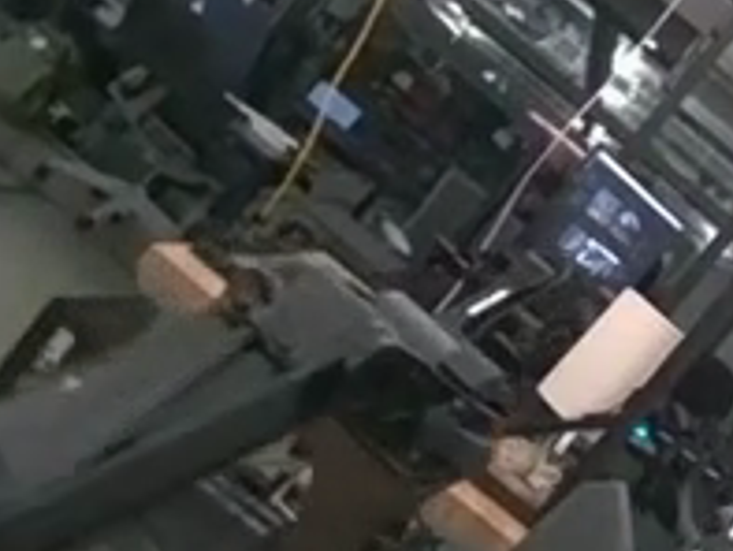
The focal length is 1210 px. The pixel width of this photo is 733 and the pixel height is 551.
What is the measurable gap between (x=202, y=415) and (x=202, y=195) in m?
4.58

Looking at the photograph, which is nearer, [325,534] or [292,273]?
[292,273]

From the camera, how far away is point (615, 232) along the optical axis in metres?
3.13

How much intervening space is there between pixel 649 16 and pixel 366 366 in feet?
14.13

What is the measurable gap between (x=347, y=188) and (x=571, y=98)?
90.7 centimetres

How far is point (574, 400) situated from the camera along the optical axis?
2.15 meters

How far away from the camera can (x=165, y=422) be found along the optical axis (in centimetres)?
39.0

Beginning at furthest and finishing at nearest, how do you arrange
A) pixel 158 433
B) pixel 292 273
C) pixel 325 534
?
pixel 325 534, pixel 292 273, pixel 158 433

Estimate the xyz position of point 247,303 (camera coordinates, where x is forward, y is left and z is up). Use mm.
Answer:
(429, 38, -10)

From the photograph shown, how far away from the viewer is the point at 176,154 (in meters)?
4.94

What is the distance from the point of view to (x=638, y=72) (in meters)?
4.50

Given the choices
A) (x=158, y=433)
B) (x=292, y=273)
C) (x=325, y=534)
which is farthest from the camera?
(x=325, y=534)

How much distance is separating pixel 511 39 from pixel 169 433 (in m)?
4.34

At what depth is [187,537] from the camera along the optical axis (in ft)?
9.26

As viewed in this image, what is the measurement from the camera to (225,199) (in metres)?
4.78

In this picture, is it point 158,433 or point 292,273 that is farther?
point 292,273

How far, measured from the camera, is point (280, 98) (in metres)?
4.72

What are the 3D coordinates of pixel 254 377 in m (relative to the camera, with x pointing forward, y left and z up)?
(0.414, 0.035, -0.034)

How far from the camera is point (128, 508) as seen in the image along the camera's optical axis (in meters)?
0.38

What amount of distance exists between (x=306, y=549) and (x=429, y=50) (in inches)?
163.88

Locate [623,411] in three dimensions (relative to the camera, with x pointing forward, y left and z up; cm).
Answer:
(215.1, -46.7, -24.7)

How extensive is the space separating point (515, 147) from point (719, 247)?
5.339 ft
